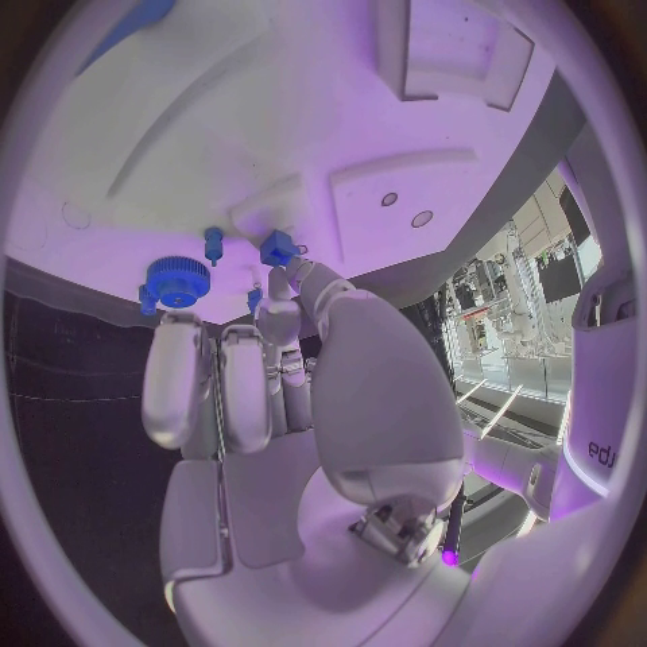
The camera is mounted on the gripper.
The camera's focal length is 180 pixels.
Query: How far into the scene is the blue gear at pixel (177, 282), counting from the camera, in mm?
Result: 128
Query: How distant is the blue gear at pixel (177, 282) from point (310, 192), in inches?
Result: 4.9
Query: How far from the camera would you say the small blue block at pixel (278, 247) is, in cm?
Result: 12.0
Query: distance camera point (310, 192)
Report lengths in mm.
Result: 106
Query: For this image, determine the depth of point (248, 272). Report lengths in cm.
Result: 18.0
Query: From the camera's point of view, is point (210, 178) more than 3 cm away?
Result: yes
